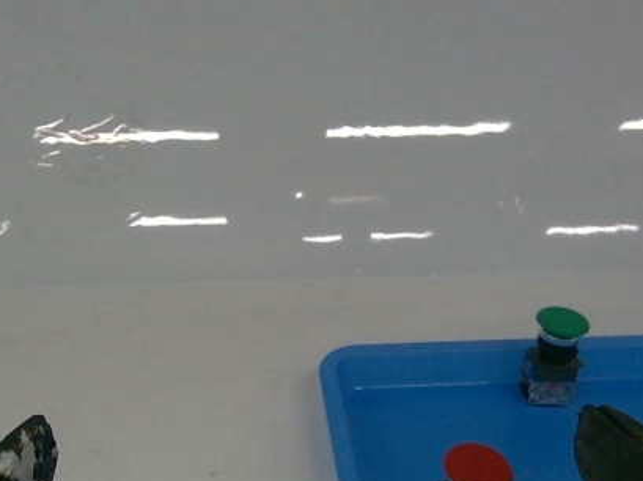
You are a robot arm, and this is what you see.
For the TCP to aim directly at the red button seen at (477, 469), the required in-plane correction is 11.1 centimeters right and 19.8 centimeters down.
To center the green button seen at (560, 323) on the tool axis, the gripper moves 21.9 centimeters right and 19.8 centimeters down.
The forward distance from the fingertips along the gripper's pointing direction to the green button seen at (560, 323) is 33.0 centimeters.
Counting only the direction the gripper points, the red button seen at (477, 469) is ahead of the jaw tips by 18.0 centimeters.
